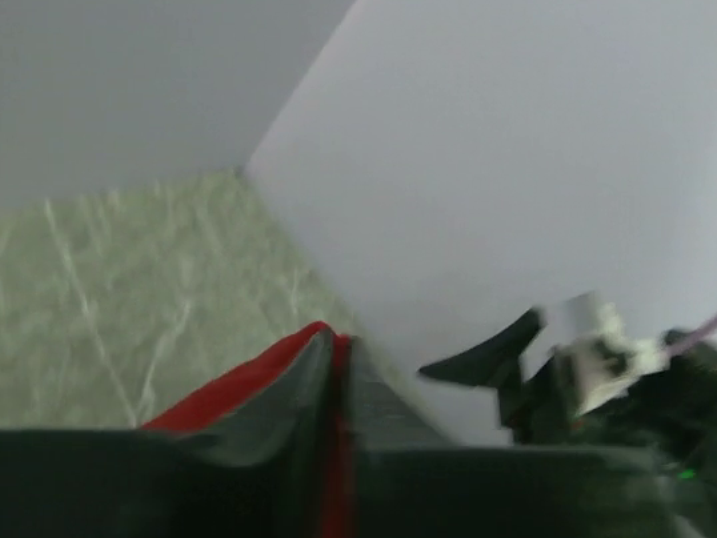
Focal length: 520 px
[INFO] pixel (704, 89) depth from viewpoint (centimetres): 56.9
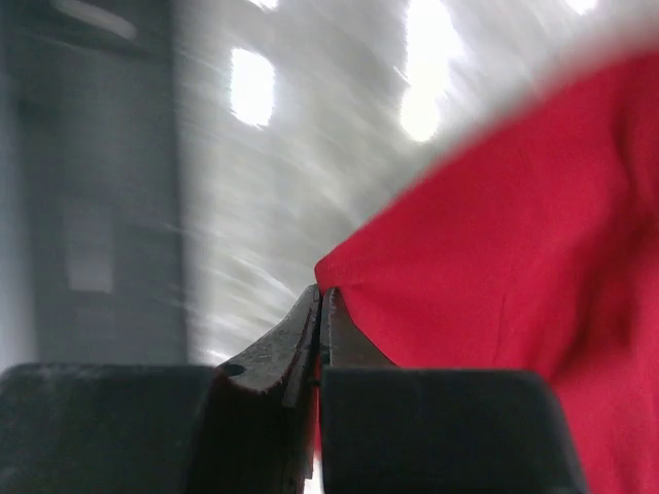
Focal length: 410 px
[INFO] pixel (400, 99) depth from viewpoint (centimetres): 24.3
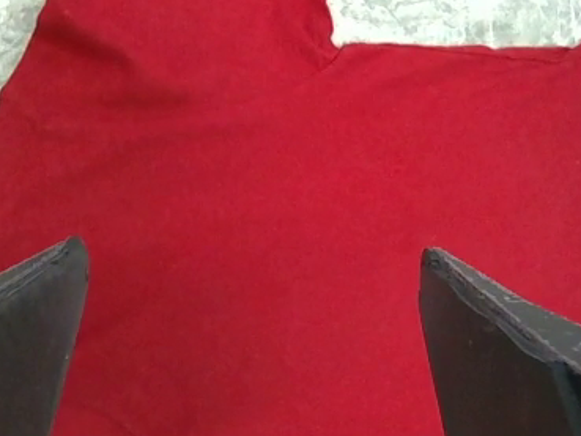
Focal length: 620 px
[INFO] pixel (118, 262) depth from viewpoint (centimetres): 31.8
